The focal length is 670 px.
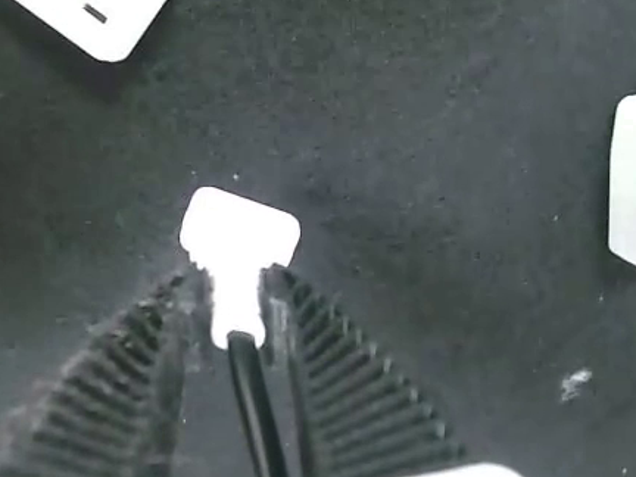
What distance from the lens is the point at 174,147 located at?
183mm

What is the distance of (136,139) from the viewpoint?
181 millimetres

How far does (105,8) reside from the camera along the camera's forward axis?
0.158m

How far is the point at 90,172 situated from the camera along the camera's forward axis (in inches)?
7.16

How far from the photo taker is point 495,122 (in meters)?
0.194

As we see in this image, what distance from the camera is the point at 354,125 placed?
188 millimetres

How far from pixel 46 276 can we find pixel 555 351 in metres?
0.159

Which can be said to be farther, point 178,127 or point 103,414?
point 178,127

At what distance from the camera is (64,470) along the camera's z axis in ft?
0.265

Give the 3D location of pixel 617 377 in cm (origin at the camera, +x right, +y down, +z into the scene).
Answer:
(9.7, 4.5, 23.0)

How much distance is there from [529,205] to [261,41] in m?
0.093

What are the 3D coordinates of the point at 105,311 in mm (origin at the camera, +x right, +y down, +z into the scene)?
(-63, 22, 196)

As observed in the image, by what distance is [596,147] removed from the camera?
0.201m

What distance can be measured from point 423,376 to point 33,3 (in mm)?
156

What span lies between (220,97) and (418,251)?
0.245 feet

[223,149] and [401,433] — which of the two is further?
[223,149]

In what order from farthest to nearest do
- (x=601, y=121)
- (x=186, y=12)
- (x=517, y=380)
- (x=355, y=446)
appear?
(x=517, y=380), (x=601, y=121), (x=186, y=12), (x=355, y=446)

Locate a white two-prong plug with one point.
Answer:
[239,234]
